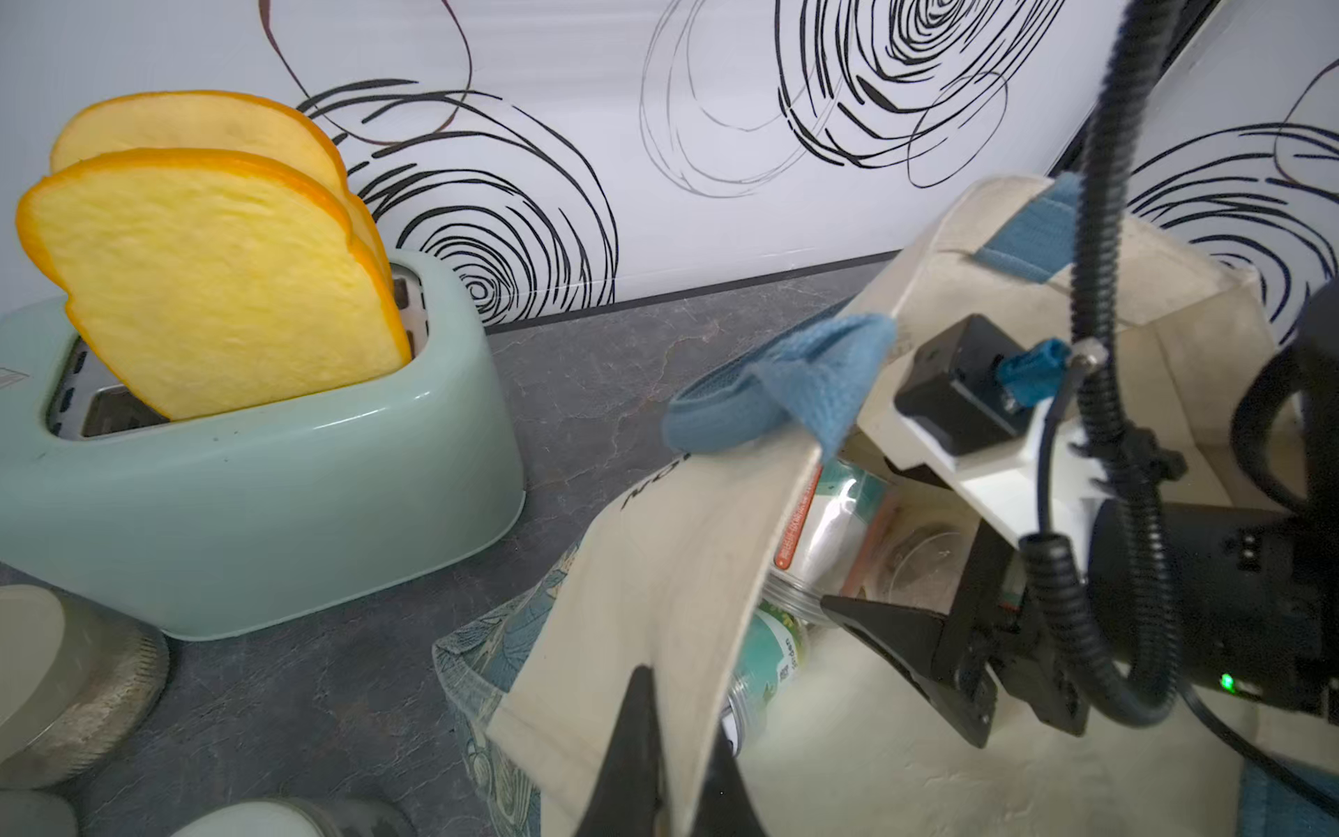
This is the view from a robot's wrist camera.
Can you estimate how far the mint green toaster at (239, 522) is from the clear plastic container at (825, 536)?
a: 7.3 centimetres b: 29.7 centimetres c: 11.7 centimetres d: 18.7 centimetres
b
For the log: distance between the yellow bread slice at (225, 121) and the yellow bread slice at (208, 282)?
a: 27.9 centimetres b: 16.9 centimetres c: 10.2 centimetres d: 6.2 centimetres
d
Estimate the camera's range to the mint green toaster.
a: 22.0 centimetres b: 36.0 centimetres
a
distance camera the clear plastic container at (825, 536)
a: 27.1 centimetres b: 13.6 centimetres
a
